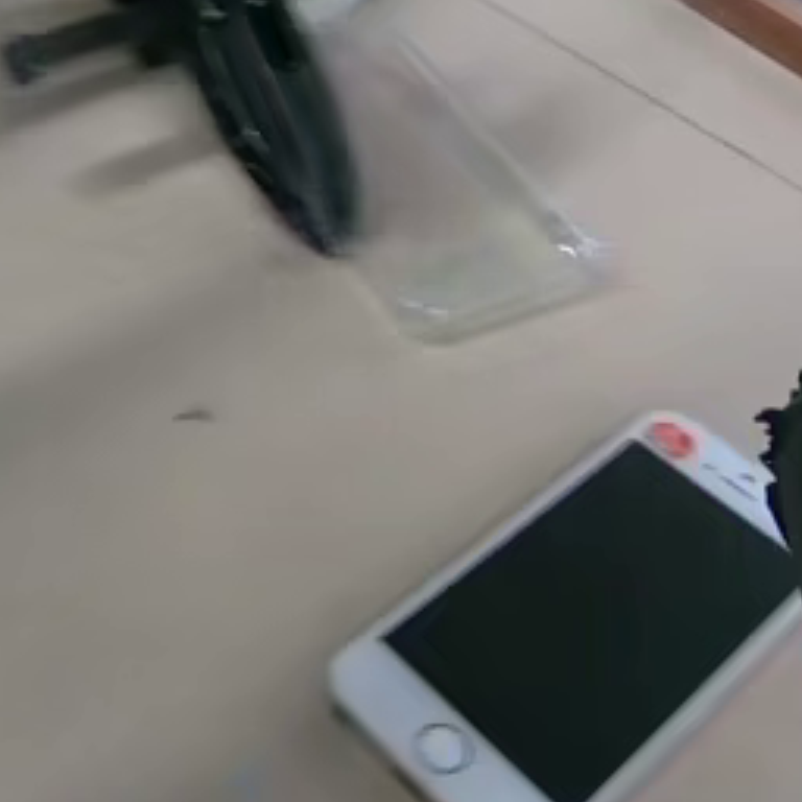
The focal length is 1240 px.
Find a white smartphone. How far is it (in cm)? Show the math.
Pixel: (537, 681)
Edges: (496, 532), (688, 734)
Size in the image = √((688 - 496)² + (734 - 532)²) = 279 px
Real size ≈ 5.1 cm
Depth = focal length · real size / size in the image = 1240 · 5.1 / 279 = 22.7 cm
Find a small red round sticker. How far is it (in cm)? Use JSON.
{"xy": [668, 437], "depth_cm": 27.2}
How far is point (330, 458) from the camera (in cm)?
26.9
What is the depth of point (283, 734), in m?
0.222
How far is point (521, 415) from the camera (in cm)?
27.8
